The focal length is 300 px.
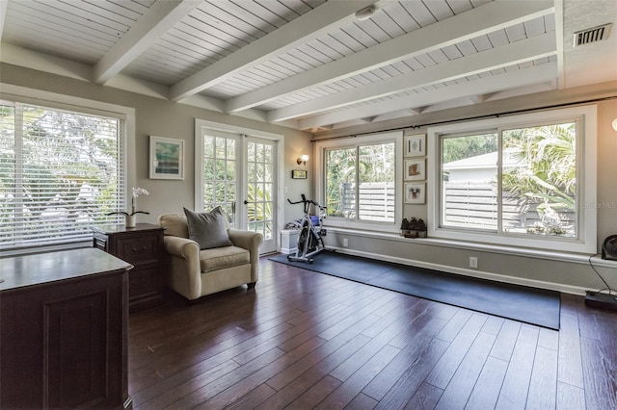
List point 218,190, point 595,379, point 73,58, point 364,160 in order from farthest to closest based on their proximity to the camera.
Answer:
point 364,160 → point 218,190 → point 73,58 → point 595,379

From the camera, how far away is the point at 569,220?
3621 millimetres

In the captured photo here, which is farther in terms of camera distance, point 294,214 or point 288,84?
point 294,214

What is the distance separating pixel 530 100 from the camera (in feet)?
12.4

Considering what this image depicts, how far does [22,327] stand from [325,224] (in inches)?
197

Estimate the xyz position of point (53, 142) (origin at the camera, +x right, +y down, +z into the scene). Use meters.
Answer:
(-2.60, -0.63, 3.07)

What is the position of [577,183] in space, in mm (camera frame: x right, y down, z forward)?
(3151, -254, 3521)

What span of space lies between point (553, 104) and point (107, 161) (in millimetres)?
5309

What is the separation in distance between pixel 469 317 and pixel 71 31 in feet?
14.2

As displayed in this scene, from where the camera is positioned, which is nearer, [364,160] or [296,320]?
[296,320]

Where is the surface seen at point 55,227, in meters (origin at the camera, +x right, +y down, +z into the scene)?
(-2.60, 0.23, 3.09)

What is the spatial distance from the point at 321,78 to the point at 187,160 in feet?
7.09

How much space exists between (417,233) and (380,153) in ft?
5.06

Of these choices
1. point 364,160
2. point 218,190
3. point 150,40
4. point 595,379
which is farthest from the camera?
point 364,160

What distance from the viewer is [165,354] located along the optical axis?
2.13 m

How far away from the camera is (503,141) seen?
13.3ft

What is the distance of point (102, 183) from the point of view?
3402 millimetres

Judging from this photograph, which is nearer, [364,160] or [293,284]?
[293,284]

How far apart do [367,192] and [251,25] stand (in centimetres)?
358

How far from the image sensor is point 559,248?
11.9ft

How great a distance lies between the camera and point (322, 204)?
6.04 m

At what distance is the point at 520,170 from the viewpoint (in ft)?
12.9

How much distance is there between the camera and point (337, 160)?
591cm
